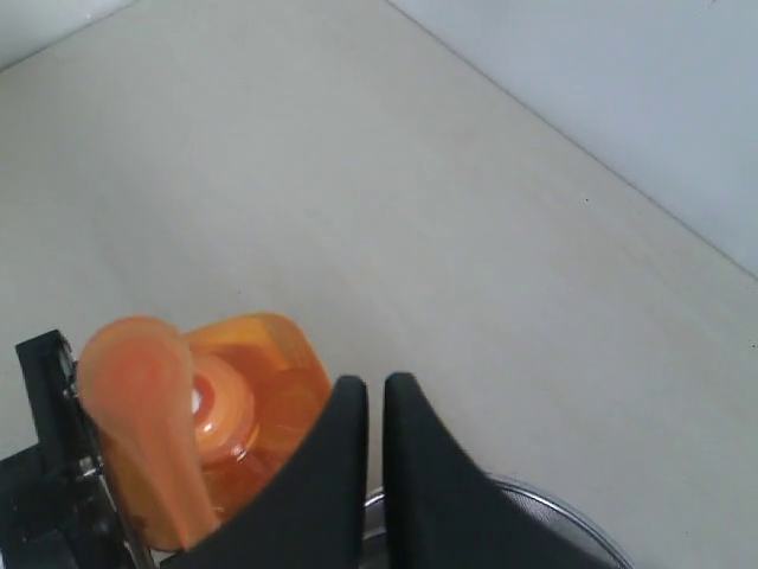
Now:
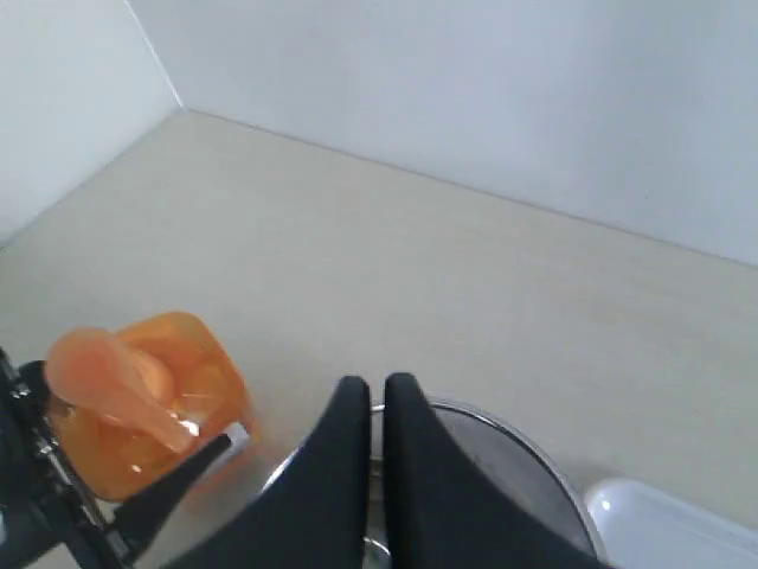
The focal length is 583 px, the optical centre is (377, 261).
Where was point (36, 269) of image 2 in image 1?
[80, 100]
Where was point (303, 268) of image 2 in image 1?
[402, 218]
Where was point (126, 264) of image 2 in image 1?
[189, 134]
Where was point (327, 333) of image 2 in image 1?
[416, 317]
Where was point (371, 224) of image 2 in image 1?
[494, 185]
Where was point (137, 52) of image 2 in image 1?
out of view
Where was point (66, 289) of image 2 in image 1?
[115, 142]
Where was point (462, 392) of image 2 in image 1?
[560, 453]
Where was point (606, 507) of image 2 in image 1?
out of view
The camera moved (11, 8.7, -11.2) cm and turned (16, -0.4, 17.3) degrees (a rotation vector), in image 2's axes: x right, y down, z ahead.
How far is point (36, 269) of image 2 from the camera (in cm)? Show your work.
In image 1: (80, 100)
Lens distortion: small
Without the rotation = (80, 100) rotated by (-16, 0.4, -17.3) degrees = (80, 357)
Disparity in y = 357 - 269 = 88 px
Pixels from centre = 357 - 261 = 96 px
Depth = (focal length * move down - pixels from centre * move ahead) / disparity = (583 * 8.7 - 96 * (-11.2)) / 88 = (5072.1 - (-1075.2)) / 88 = 6147.3 / 88 = 69.9 cm
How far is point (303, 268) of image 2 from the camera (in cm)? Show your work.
In image 1: (402, 218)
Lens distortion: small
Without the rotation = (402, 218) rotated by (-16, 0.4, -17.3) degrees = (417, 374)
Disparity in x = 417 - 303 = 114 px
Pixels from centre = 417 - 377 = 40 px
Depth = (focal length * move right - pixels from centre * move ahead) / disparity = (583 * 11 - 40 * (-11.2)) / 114 = (6413 - (-448)) / 114 = 6861 / 114 = 60.2 cm
